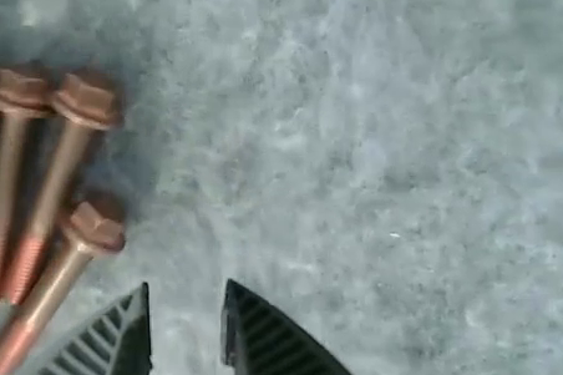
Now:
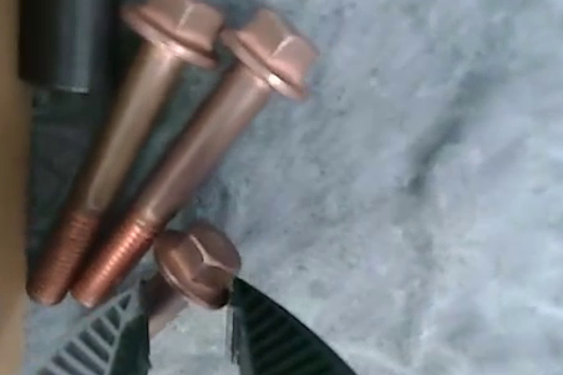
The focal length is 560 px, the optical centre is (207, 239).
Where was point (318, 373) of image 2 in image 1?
on the gripper
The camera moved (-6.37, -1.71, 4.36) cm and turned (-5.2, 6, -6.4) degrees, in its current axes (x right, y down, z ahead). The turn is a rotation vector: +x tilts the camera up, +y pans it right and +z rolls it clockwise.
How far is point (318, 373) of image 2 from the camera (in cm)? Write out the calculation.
Match in image 1: it moves with the camera, so can't triangulate
Depth by eye: about 9.8 cm
